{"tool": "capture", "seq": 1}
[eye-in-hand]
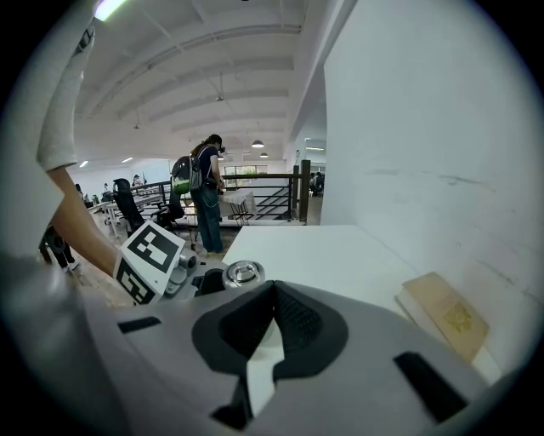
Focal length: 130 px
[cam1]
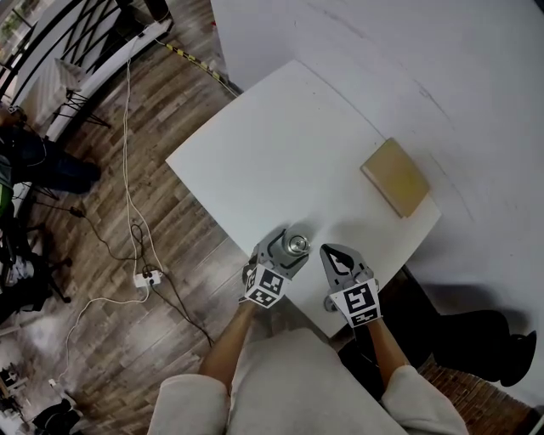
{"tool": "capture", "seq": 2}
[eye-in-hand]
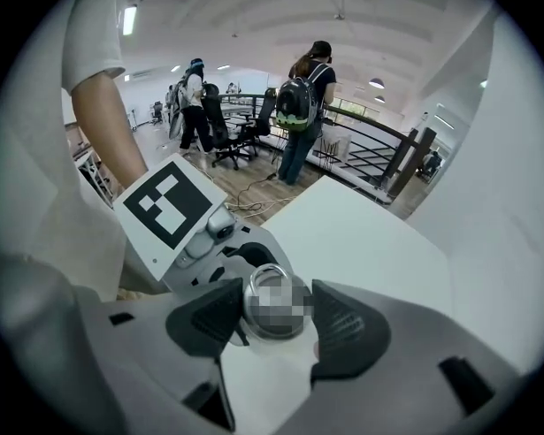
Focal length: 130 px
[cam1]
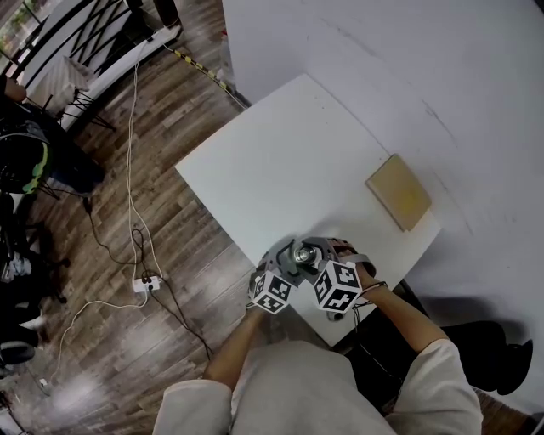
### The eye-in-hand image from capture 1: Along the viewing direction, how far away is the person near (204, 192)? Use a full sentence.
From where the picture was taken, the person near (204, 192) is about 56.7 inches away.

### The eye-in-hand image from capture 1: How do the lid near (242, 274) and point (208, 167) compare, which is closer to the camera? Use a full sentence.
The lid near (242, 274) and point (208, 167) differ in depth, and the closer of them is the lid near (242, 274).

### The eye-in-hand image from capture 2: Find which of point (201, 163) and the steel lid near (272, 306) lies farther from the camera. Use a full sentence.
When point (201, 163) and the steel lid near (272, 306) are compared by camera distance, the farther is point (201, 163).

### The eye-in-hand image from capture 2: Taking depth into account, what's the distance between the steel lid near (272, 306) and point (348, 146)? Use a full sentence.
The distance separating the steel lid near (272, 306) and point (348, 146) is roughly 82.3 inches.

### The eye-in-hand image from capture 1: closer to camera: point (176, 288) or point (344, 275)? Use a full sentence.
Looking at point (176, 288) and point (344, 275), what sits nearer the lens is point (176, 288).

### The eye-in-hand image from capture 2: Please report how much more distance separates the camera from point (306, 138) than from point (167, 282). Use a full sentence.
Along the viewing axis, point (306, 138) lies beyond point (167, 282) by 50.7 inches.

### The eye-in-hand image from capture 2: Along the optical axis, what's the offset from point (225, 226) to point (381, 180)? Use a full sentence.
The range offset of point (381, 180) beyond point (225, 226) is 65.7 inches.

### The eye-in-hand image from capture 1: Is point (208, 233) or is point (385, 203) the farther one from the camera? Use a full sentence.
Comparing point (208, 233) with point (385, 203), the object at greater depth is point (208, 233).

